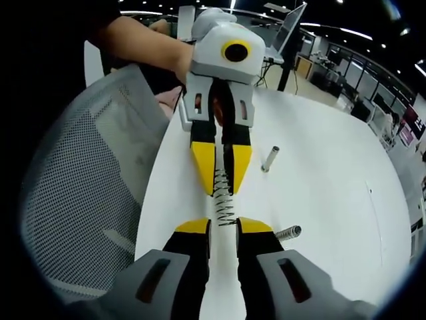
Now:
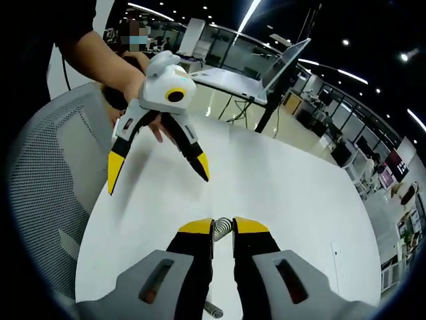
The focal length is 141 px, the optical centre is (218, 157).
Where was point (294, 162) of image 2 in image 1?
[318, 113]
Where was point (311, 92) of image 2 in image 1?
[319, 54]
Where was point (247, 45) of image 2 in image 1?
[244, 19]
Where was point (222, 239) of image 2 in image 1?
[278, 171]
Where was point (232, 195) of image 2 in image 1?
[276, 137]
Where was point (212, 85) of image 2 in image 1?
hidden
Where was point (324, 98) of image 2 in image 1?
[333, 58]
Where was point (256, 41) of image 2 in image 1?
[251, 13]
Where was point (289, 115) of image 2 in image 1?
[303, 79]
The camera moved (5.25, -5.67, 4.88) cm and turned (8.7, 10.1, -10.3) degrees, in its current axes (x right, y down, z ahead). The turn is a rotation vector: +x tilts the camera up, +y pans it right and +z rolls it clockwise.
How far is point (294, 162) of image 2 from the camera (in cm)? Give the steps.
Same point in image 1: (318, 113)
Lens distortion: too large to triangulate
Depth ≈ 48.9 cm
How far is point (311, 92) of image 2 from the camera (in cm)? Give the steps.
Same point in image 1: (319, 54)
Lens distortion: too large to triangulate
Depth ≈ 405.8 cm
